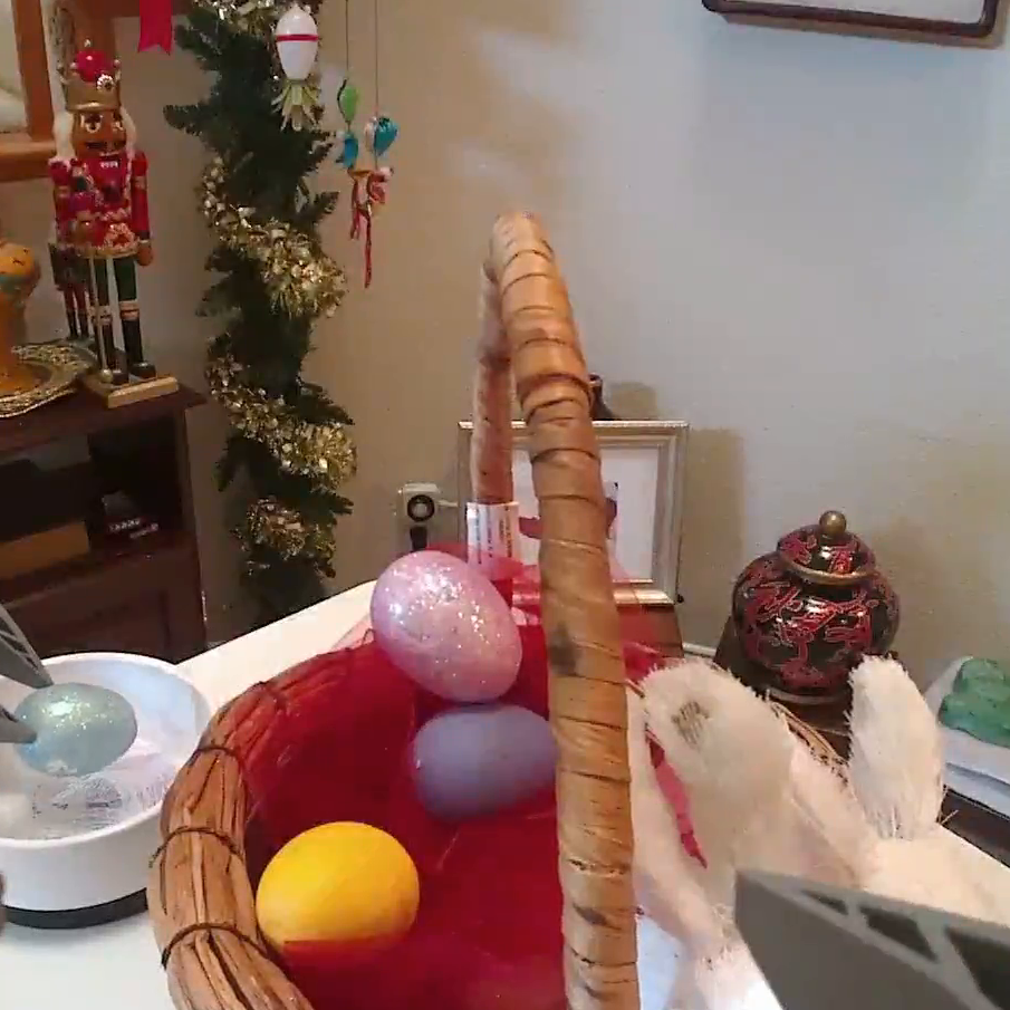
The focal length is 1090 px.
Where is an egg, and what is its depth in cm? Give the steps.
Position in the image: (75, 723)
Opposite edges: (28, 735), (138, 724)
Size in pixels = sqrt((138 - 28)^2 + (735 - 724)^2) = 111 px
Physical size ≈ 4.7 cm
Depth = focal length * physical size / size in pixels = 1090 * 4.7 / 111 = 46.2 cm
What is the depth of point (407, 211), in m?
1.557
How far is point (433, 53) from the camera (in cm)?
144.0
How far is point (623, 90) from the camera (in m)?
1.401
